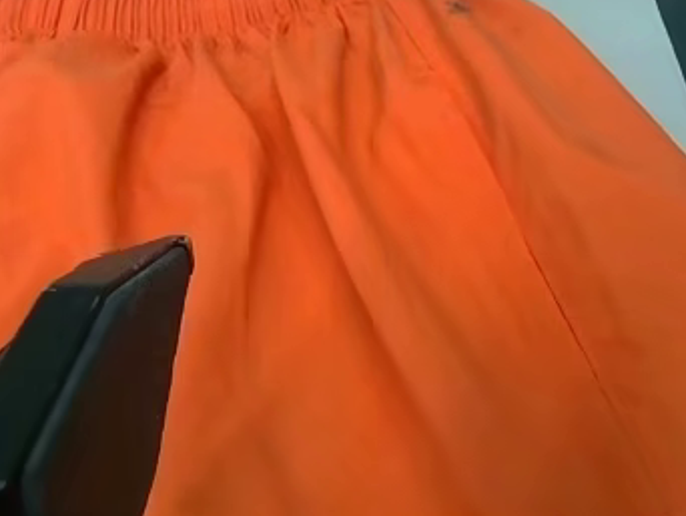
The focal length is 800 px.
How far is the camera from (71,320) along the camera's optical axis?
0.077 meters

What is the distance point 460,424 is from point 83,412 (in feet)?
0.393

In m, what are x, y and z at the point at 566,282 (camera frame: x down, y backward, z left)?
(0.006, -0.187, -0.053)

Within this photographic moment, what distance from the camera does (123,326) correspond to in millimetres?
81

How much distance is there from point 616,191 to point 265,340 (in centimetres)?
9.3

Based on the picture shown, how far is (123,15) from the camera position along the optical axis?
0.273 m

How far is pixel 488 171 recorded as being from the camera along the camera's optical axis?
207mm

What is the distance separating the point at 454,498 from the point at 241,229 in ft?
0.285

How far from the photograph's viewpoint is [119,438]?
0.262ft

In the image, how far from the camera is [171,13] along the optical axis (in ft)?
0.895

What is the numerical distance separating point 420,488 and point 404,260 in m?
0.057

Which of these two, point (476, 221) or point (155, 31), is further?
point (155, 31)

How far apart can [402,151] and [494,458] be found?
8.7 cm

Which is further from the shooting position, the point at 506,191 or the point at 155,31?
the point at 155,31

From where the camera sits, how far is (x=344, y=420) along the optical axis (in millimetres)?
183

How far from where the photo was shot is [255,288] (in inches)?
8.01

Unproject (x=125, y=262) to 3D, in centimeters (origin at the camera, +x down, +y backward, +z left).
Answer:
(0.0, -9.2, 2.5)

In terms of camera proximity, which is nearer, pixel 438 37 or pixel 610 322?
pixel 610 322

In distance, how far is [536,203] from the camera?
0.644 ft

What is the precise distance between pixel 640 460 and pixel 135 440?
119 millimetres

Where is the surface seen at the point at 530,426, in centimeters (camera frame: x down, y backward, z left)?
(3.7, -17.5, -4.1)
